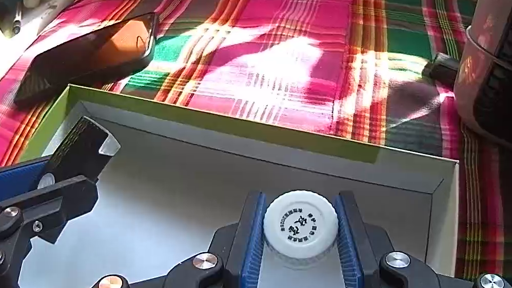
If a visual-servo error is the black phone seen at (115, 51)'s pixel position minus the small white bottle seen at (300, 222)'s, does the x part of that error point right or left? left
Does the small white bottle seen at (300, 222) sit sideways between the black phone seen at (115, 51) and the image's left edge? no
